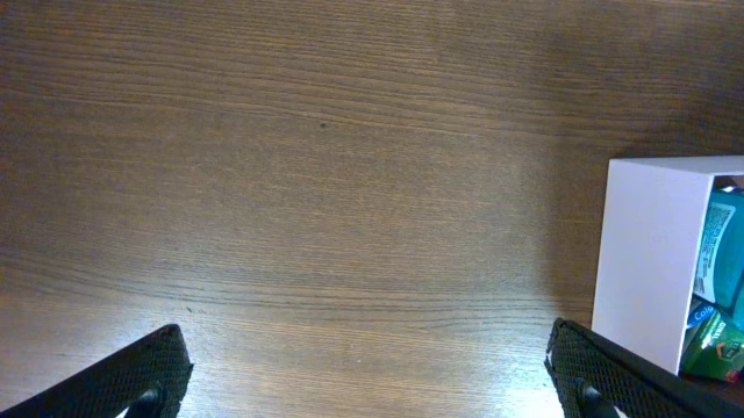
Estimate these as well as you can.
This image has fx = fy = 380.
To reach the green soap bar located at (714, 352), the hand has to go right.
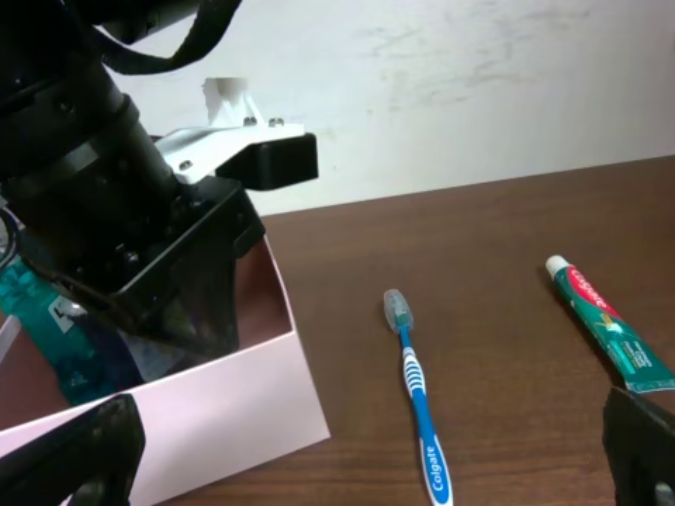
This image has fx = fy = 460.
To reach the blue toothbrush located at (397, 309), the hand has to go right.
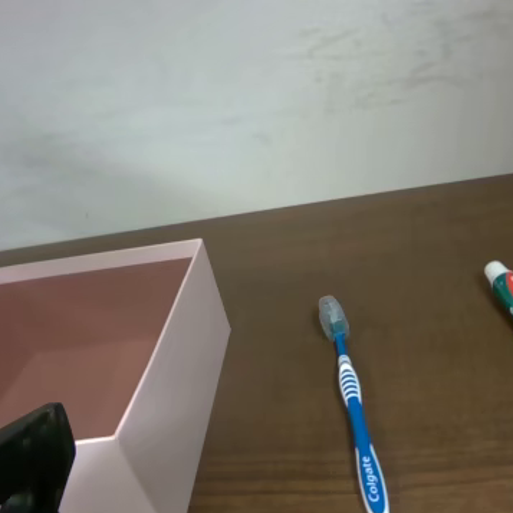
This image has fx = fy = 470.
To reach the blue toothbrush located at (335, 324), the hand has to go right.
